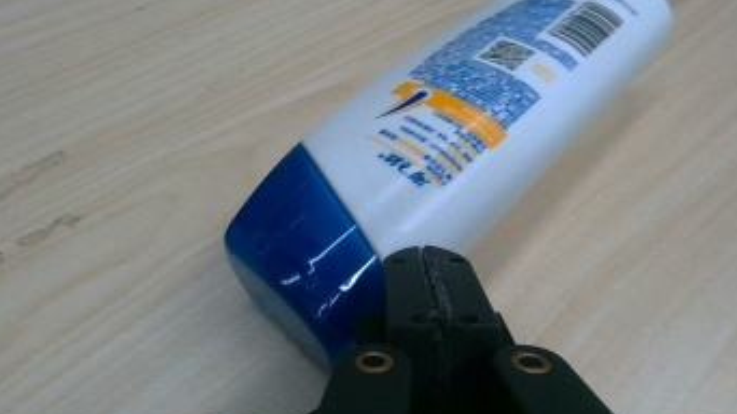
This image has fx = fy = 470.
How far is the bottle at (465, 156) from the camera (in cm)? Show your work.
Actual span: about 5.0 cm
Edge pixels: (392, 69), (507, 206)
Span in pixels = sqrt((507 - 392)^2 + (206 - 69)^2) = 179 px
Depth = focal length * actual span / span in pixels = 470 * 5.0 / 179 = 13.1 cm
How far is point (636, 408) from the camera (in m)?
0.13
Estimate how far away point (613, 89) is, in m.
0.14
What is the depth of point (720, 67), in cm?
19.4
